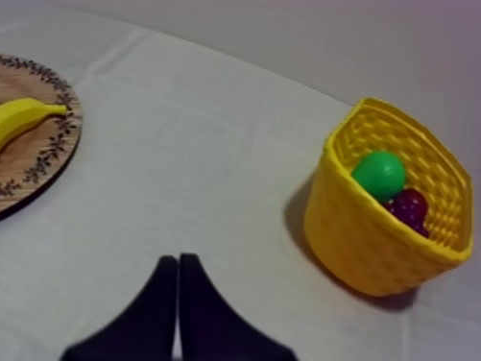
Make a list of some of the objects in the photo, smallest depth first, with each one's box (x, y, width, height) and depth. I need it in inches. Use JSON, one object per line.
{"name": "yellow woven basket", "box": [304, 98, 168, 198], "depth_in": 11.5}
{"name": "purple grape bunch", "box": [384, 188, 46, 50], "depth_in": 15.2}
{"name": "red plastic fruit", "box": [393, 189, 35, 34], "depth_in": 15.5}
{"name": "green plastic fruit", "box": [352, 151, 54, 52], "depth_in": 15.8}

